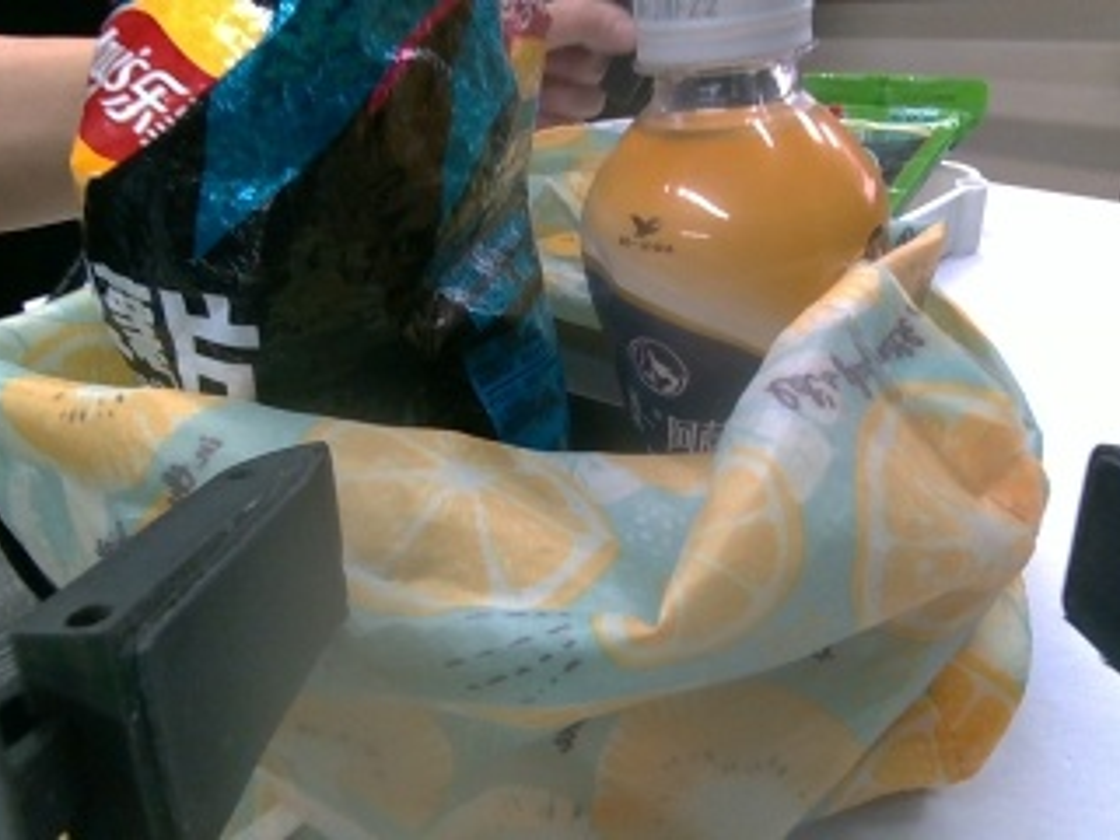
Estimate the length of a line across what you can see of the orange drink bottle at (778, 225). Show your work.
Physical span: about 5.4 cm
Edges: (586, 225), (883, 225)
Apparent span = 883 - 586 = 297 px
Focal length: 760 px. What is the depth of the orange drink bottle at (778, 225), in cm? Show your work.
Distance = focal length * physical span / apparent span = 760 * 5.4 / 297 = 13.8 cm
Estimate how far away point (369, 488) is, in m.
0.102
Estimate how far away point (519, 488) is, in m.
0.111
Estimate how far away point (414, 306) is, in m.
0.133
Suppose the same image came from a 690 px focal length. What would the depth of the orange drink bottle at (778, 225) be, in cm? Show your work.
Distance = focal length * physical span / apparent span = 690 * 5.4 / 297 = 12.5 cm
